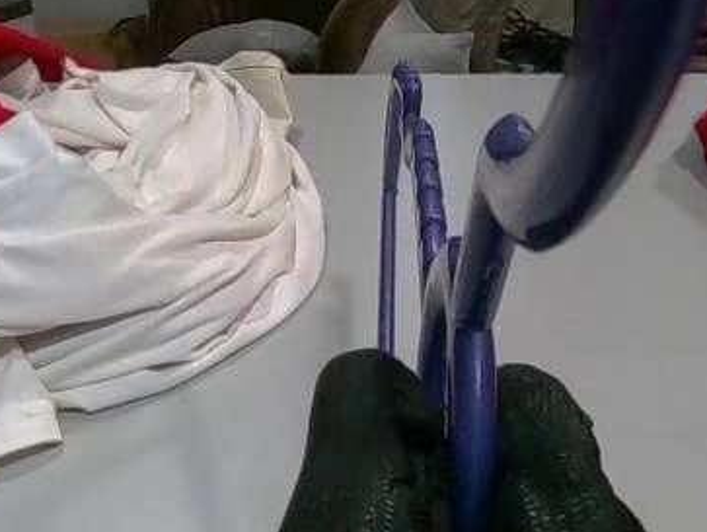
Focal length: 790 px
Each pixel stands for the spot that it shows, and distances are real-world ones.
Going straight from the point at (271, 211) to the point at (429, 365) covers 284 mm.
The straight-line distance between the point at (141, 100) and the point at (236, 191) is 137 mm.
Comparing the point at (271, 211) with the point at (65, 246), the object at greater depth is the point at (271, 211).
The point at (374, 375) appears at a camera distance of 81 mm.
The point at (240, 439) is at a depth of 251 mm.
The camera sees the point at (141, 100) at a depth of 469 mm.
